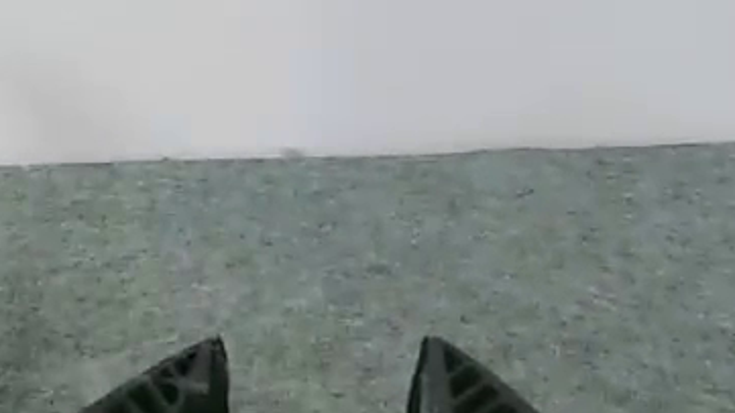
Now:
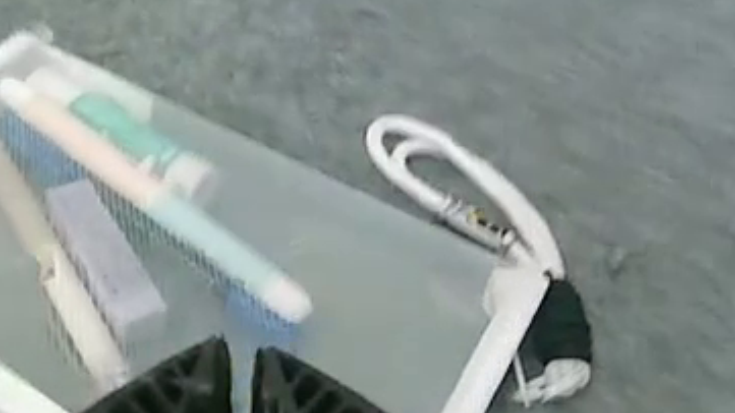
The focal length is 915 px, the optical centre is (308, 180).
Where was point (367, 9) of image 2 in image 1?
[378, 261]
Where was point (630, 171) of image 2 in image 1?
[683, 397]
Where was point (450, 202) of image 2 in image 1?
out of view
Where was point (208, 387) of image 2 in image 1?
on the gripper
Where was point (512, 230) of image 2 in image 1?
out of view
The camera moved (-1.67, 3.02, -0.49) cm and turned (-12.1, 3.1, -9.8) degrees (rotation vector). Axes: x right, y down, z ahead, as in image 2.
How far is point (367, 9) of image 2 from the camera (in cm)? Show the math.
In image 1: (378, 261)
Lens distortion: small
Corrected for the turn = (378, 261) rotated by (12.1, -3.1, 9.8) degrees = (330, 74)
Shift in y = 74 − 9 = 65 px
Pixels from centre = 74 − 180 = -106 px
Depth = (focal length × move down − pixels from centre × move ahead) ÷ shift = (915 × 3.02 − (-106) × (-0.49)) ÷ 65 = (2763.3 − 51.94) ÷ 65 = 2711.36 ÷ 65 = 41.7 cm
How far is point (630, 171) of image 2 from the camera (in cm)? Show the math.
In image 1: (683, 397)
Lens distortion: small
Corrected for the turn = (683, 397) rotated by (12.1, -3.1, 9.8) degrees = (591, 251)
Shift in y = 251 − 171 = 80 px
Pixels from centre = 251 − 180 = 71 px
Depth = (focal length × move down − pixels from centre × move ahead) ÷ shift = (915 × 3.02 − 71 × (-0.49)) ÷ 80 = (2763.3 − (-34.79)) ÷ 80 = 2798.09 ÷ 80 = 35.0 cm
